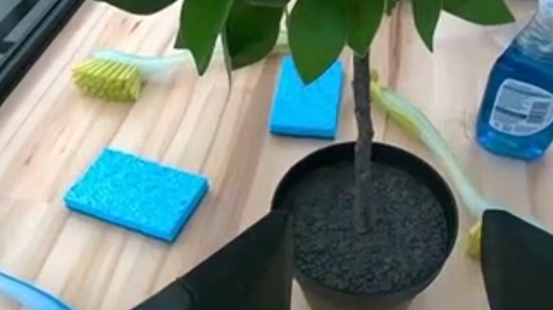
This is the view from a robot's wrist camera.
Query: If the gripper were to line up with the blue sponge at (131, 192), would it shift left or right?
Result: left
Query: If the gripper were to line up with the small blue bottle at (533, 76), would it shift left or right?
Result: right
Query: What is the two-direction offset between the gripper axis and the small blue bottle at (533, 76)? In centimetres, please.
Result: 14.8 right, 5.0 down
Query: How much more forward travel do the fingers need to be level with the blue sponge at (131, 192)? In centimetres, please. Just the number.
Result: 33.1
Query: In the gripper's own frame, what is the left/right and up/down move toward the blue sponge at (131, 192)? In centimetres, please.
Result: 18.8 left, 14.4 down
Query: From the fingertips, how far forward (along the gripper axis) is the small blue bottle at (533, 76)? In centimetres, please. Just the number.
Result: 35.5
